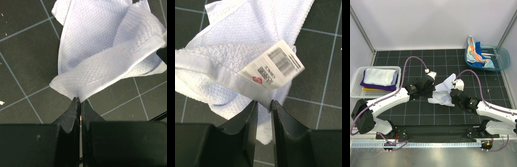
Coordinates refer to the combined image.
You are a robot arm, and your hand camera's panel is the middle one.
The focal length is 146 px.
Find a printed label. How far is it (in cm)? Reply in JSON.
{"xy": [272, 66], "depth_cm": 11.3}
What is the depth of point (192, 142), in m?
0.032
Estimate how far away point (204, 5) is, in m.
0.230
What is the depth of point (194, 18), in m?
0.236
